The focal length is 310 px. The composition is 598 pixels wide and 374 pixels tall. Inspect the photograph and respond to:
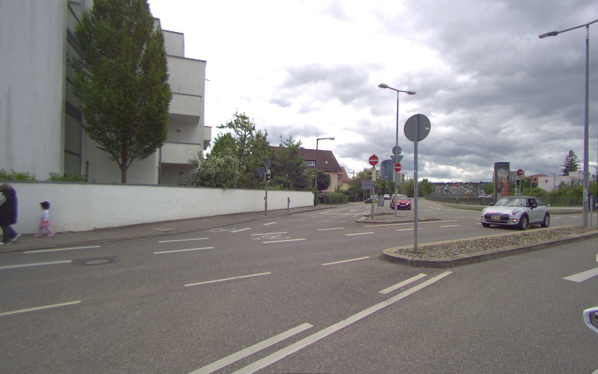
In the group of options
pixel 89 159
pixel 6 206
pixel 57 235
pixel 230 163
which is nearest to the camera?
pixel 6 206

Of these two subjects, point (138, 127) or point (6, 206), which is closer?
point (6, 206)

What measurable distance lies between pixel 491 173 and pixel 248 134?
28355mm

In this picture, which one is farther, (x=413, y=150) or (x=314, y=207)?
(x=314, y=207)

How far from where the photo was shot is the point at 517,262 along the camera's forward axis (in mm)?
6396

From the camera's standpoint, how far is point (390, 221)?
14976 millimetres

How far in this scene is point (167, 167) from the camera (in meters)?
20.4

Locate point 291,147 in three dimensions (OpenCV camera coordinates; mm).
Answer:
(-1062, -4619, 35071)

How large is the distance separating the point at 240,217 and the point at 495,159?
30.6m

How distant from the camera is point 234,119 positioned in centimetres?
2003

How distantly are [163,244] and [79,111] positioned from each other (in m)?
9.81

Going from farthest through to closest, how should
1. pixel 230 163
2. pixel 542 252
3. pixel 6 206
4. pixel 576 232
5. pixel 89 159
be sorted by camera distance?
pixel 230 163 > pixel 89 159 > pixel 576 232 > pixel 6 206 > pixel 542 252

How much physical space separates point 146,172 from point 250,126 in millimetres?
7122

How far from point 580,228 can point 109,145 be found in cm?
1824

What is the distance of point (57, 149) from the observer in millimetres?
11596

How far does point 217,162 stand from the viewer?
17.9m

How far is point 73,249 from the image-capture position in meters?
7.61

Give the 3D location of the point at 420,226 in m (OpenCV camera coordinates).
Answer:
(5.05, 1.51, 12.99)

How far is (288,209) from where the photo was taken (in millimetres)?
23440

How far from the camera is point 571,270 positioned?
584 cm

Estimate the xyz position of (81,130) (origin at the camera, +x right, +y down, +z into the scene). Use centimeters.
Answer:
(-1016, -262, 1417)

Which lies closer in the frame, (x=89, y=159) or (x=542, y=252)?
(x=542, y=252)

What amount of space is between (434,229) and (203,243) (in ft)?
28.2
